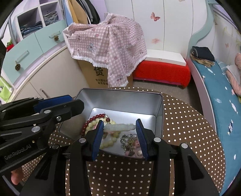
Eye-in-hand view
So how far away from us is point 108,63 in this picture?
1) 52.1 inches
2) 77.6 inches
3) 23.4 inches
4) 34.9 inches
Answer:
3)
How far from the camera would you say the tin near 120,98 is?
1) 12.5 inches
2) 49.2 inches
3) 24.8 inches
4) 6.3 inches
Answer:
4)
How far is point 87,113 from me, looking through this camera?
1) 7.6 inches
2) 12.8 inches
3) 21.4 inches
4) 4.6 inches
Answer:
1)
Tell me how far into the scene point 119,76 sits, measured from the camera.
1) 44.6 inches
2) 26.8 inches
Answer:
2)
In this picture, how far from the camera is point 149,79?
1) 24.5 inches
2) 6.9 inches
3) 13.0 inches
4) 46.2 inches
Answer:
4)
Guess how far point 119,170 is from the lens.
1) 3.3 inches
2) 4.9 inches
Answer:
2)
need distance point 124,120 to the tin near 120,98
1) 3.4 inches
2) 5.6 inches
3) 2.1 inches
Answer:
3)
